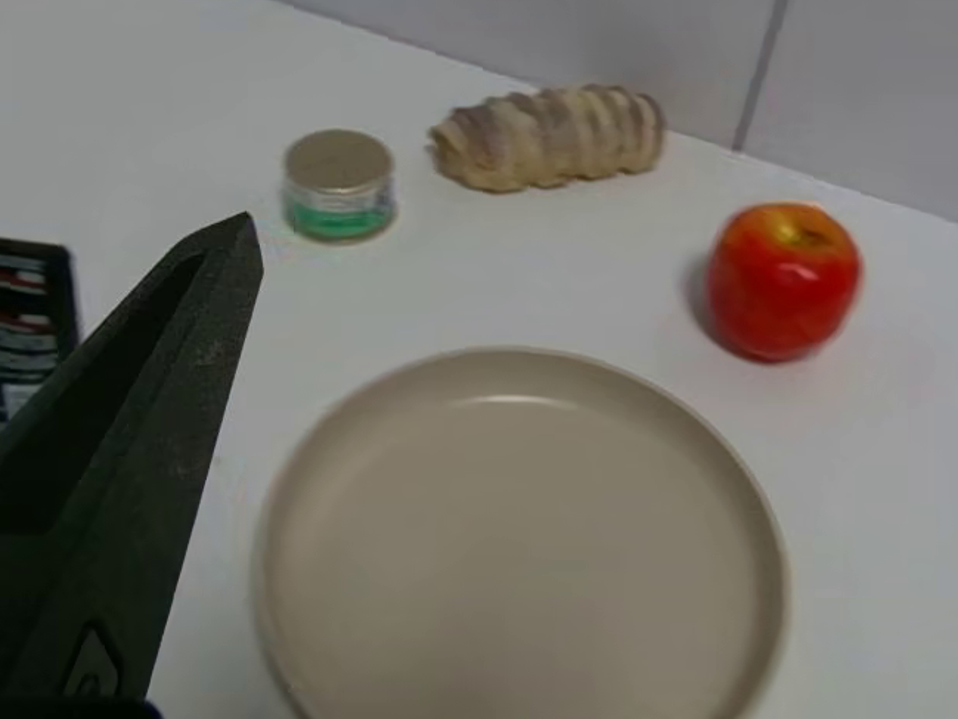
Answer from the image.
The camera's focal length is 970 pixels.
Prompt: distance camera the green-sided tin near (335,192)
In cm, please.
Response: 54.1 cm

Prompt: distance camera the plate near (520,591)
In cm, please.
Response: 40.1 cm

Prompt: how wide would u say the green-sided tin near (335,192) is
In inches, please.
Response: 2.4 in

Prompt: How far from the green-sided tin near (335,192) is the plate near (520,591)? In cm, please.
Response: 25.2 cm

